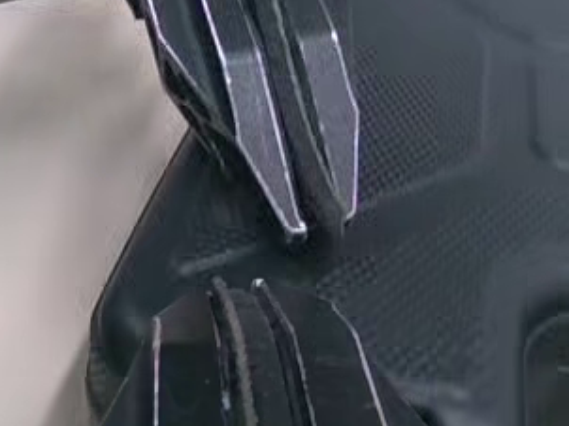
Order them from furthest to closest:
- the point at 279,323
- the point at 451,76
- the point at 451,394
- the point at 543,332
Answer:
1. the point at 451,76
2. the point at 543,332
3. the point at 451,394
4. the point at 279,323

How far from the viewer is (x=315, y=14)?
0.134m

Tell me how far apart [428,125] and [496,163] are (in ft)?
0.051

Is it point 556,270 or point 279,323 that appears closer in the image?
point 279,323

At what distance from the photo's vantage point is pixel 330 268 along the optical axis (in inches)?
4.89

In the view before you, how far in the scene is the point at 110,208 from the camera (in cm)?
21.1

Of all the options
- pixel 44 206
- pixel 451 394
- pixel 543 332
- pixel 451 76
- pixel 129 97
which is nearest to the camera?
pixel 451 394

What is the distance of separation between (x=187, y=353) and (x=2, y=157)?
171mm

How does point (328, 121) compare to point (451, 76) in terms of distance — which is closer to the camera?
point (328, 121)

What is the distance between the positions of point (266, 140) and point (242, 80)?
1.1 centimetres

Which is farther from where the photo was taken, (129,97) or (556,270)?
(129,97)

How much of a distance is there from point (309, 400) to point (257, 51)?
7.5 cm

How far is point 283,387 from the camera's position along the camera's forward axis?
6.9cm

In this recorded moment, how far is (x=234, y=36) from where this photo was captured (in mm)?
126

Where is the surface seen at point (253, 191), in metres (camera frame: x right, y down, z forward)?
(-0.006, -0.004, 0.127)

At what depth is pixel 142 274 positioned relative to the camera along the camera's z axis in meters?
0.123

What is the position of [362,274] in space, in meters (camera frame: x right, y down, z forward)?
(0.013, 0.010, 0.124)

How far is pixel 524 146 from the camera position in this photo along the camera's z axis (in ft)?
0.510

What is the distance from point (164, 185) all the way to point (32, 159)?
0.344 ft

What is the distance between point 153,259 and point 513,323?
61 millimetres

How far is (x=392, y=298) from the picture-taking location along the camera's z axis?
0.122 meters

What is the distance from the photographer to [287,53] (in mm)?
131

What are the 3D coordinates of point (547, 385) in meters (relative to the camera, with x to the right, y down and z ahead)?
(0.050, 0.033, 0.147)
